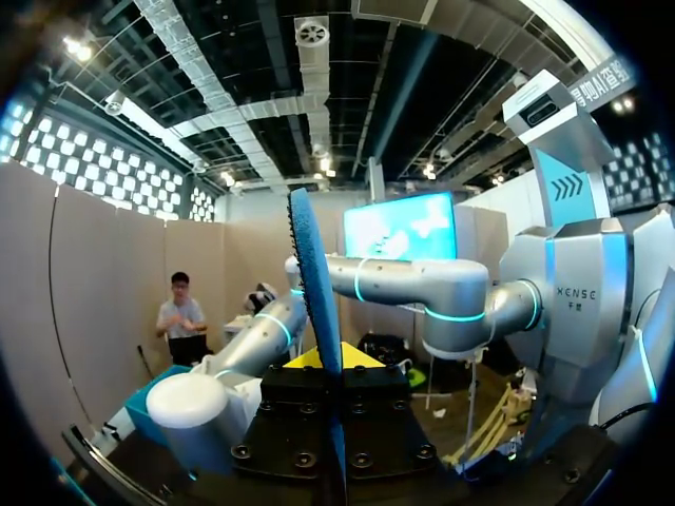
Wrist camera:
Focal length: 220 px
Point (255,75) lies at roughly 303 cm from the camera.
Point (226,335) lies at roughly 204 cm from the camera.
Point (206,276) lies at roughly 243 cm from the camera.
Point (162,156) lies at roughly 443 cm from the camera.
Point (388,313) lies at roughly 221 cm from the camera.
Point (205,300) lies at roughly 239 cm from the camera.
